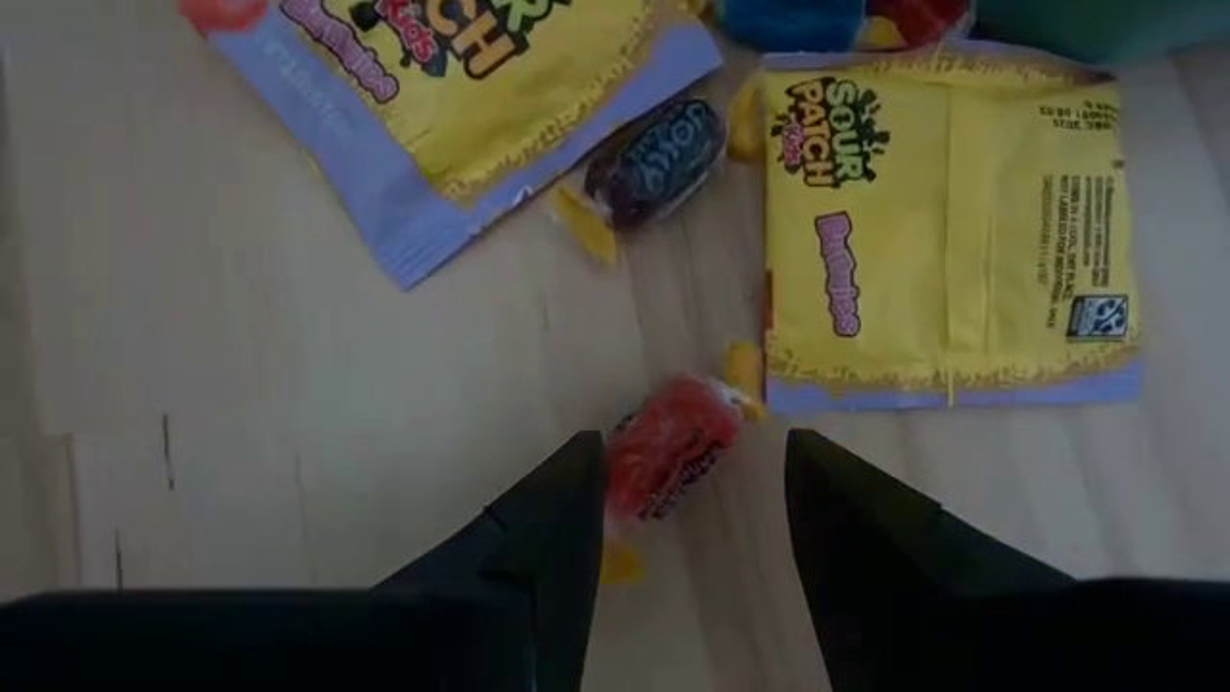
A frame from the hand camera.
How far should the jaws open to grab the square yellow packet?
=> roughly 7.4 centimetres
So how far away from us is the red wrapped sweet @ column 669, row 452 in this picture?
=> 11.1 centimetres.
Checking: how far is the square yellow packet from my camera right now?
=> Maybe 12.4 centimetres.
